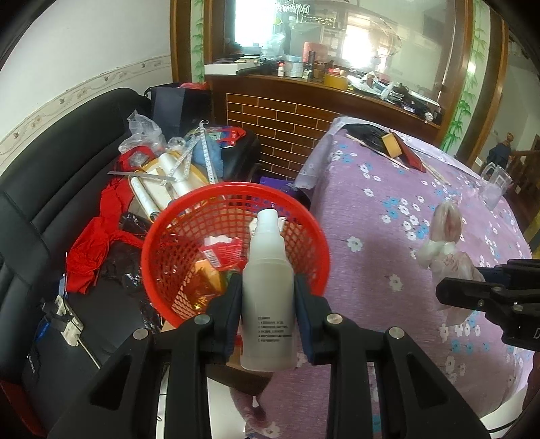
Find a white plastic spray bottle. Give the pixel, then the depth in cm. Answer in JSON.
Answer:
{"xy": [268, 290], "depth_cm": 10.0}

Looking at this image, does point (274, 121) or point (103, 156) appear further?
point (274, 121)

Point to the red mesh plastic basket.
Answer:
(233, 199)

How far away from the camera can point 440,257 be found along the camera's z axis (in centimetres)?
10.7

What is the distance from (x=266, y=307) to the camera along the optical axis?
0.313ft

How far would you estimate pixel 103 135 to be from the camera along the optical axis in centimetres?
64.2

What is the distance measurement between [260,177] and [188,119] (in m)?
0.507

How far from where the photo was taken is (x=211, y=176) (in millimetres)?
740

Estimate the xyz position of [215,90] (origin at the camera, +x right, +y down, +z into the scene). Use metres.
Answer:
(-0.289, -0.735, 0.929)

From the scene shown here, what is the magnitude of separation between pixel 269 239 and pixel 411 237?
0.291m

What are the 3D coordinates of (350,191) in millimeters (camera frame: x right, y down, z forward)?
(145, -59, 345)

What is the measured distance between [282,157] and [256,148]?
14.8 centimetres

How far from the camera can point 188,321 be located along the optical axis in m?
0.075

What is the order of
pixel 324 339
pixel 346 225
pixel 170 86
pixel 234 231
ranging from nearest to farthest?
pixel 324 339 < pixel 346 225 < pixel 234 231 < pixel 170 86

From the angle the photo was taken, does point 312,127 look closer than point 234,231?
No

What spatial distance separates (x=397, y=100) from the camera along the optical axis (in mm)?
679

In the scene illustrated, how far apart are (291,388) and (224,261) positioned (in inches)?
7.52

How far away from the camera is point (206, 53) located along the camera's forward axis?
77.9cm

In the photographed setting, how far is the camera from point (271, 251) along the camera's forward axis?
0.383ft
